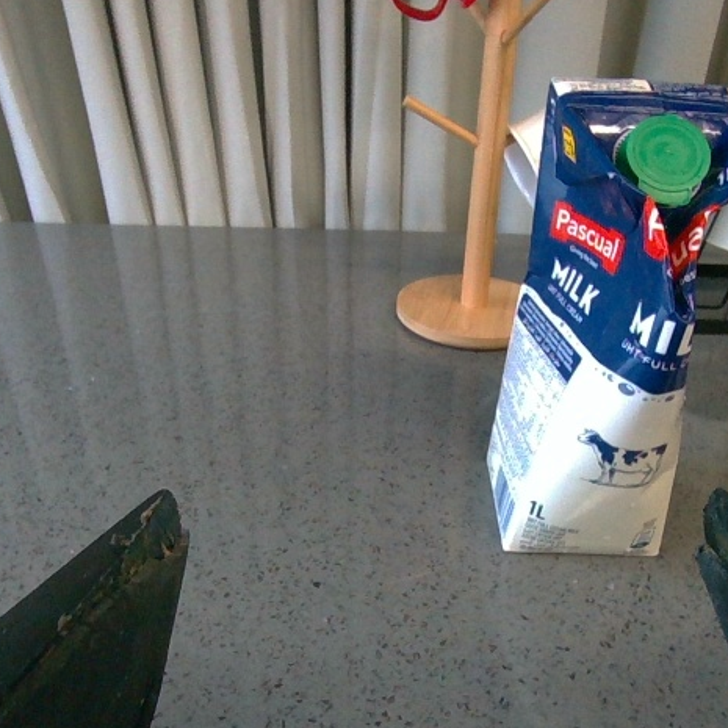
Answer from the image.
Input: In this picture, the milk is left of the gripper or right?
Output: right
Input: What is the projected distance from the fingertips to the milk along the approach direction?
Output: around 13.0 cm
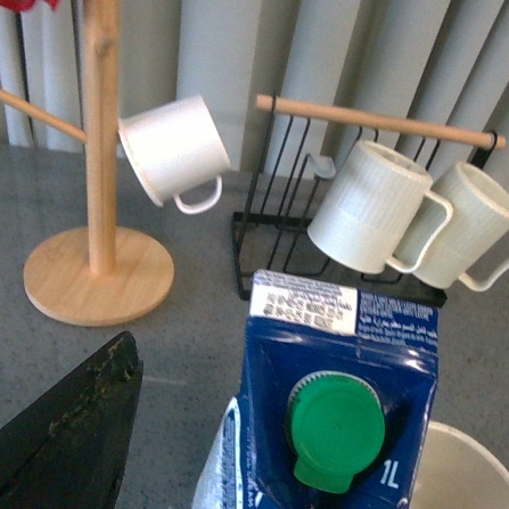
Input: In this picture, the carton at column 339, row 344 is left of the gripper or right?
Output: right
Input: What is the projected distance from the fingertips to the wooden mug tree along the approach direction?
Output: around 26.0 cm
